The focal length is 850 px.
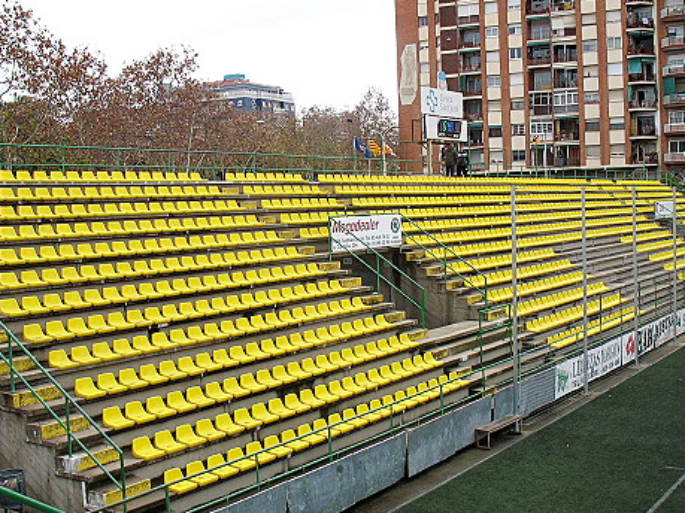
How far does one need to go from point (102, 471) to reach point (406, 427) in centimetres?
629

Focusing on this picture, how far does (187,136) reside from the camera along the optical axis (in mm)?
41672

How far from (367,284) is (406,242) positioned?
172cm

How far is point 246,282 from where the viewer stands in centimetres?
1724

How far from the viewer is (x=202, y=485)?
11892 mm

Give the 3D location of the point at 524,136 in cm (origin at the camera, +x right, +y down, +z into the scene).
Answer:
(1481, -977, 6910)

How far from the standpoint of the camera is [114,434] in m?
12.2

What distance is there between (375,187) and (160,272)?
1205 centimetres

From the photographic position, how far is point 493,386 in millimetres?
17745

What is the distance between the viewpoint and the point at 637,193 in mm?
42668

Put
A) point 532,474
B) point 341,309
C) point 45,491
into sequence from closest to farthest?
point 45,491
point 532,474
point 341,309

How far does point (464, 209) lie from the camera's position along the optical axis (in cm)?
2891

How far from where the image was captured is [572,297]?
26215mm

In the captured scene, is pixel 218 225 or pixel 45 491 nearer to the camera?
pixel 45 491

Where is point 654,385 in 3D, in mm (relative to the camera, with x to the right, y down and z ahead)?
(7768, 3215, 21104)

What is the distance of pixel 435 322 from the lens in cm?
2292

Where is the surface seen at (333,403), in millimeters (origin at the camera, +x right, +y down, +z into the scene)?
(-162, 2663, 15344)

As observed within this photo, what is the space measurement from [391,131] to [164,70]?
128 feet

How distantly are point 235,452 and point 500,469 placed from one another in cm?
508

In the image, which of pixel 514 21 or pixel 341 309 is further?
pixel 514 21

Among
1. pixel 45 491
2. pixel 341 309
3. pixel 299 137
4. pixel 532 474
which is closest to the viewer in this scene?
pixel 45 491

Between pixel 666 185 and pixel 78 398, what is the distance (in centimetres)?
4323

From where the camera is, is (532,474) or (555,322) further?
(555,322)
